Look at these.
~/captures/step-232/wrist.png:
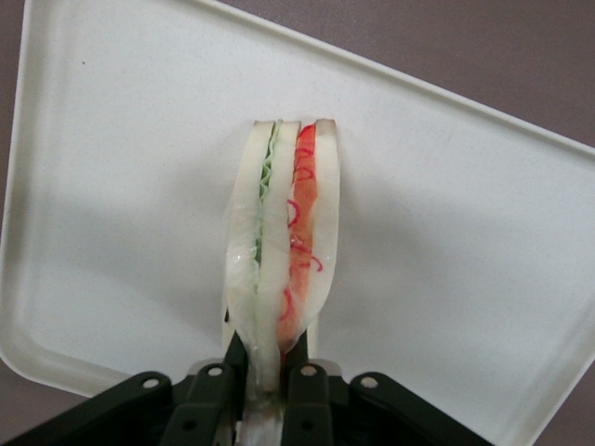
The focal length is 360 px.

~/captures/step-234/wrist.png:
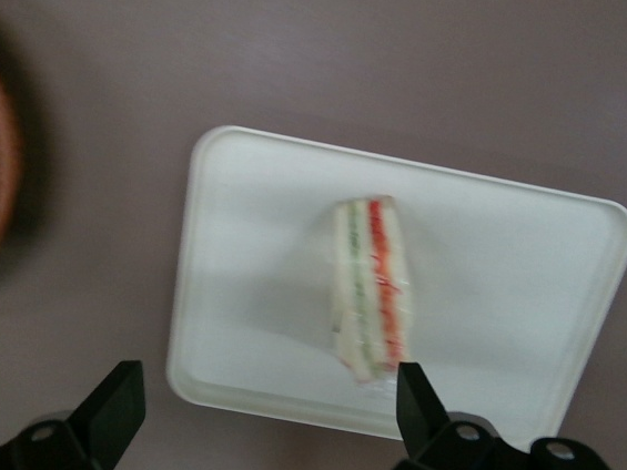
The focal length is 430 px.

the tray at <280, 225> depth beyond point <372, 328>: 5.7 centimeters
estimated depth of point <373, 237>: 34.7 centimeters
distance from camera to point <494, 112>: 35.1 centimeters
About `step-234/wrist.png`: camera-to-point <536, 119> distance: 35.2 centimeters
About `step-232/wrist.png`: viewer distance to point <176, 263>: 23.3 centimeters
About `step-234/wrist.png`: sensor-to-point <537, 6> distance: 32.9 centimeters
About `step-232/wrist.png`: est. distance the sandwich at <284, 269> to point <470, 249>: 13.8 centimeters
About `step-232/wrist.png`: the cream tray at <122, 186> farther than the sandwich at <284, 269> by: 7.5 centimeters
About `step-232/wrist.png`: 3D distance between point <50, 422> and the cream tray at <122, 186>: 15.3 centimeters
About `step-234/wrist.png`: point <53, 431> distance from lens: 10.4 centimeters
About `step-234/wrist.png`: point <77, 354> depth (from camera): 41.3 centimeters
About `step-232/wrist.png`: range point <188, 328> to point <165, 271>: 4.4 centimeters
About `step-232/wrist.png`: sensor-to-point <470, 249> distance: 22.3 centimeters
